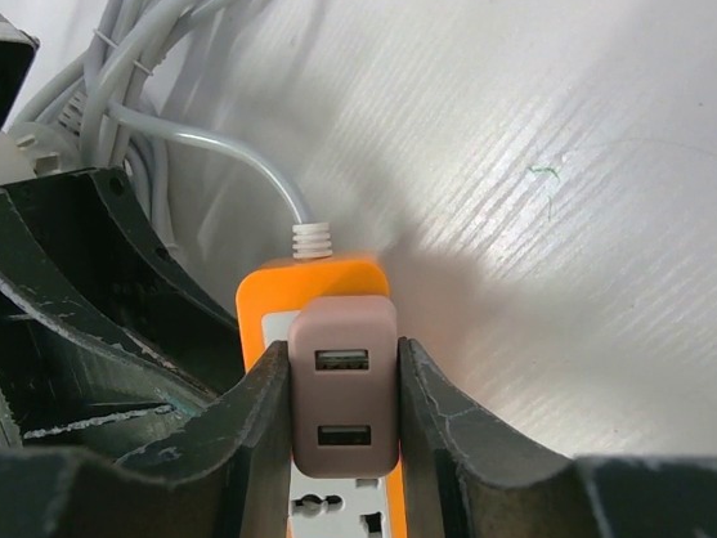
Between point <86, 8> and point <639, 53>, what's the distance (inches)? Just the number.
12.0

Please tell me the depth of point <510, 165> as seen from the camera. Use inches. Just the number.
7.4

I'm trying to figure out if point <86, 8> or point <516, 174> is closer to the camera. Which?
point <516, 174>

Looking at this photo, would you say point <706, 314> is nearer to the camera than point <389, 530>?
yes

